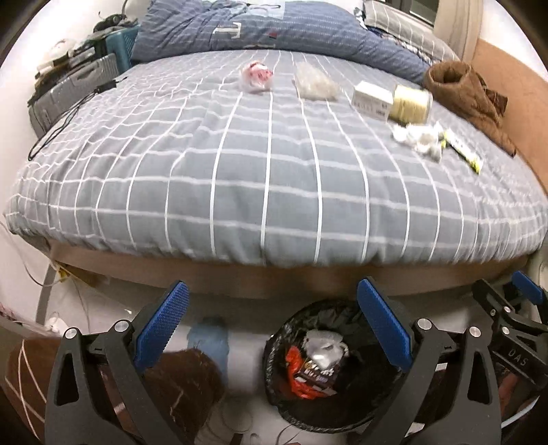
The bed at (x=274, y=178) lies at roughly seven inches from the camera.
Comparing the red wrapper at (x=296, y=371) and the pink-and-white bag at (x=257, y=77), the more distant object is the red wrapper.
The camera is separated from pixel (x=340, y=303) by fifteen inches.
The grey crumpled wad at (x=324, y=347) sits eighteen inches from the camera.
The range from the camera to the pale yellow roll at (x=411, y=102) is ten inches.
